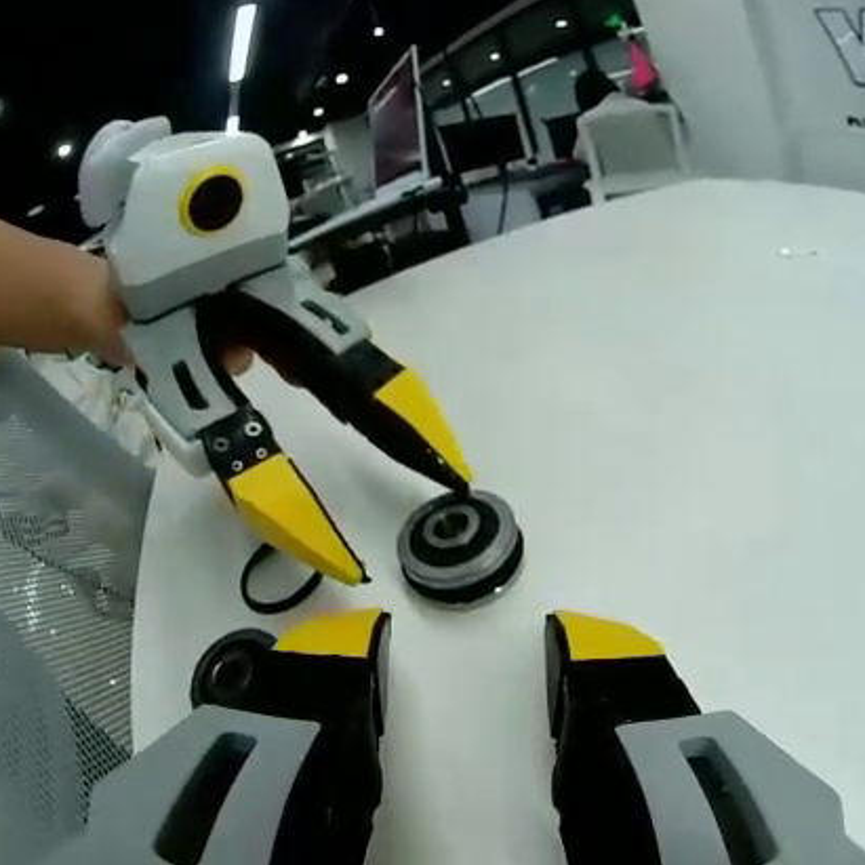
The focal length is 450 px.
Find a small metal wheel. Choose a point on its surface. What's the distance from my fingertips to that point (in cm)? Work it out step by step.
Where the fingertips would meet: at (482, 595), depth ≈ 12.5 cm
Small metal wheel: at (459, 544), depth ≈ 13.7 cm
Forward = object depth - fingertip depth = 13.7 - 12.5 = 1.2 cm
Right of the fingertips ≈ -0.7 cm
Down from the fingertips ≈ -1.3 cm
Straight-line distance = √(forward² + right² + down²) = √(1.2² + (-0.7)² + (-1.3)²) = 1.9 cm
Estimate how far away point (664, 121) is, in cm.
138.8
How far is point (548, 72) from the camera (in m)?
2.940
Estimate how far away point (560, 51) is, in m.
2.746
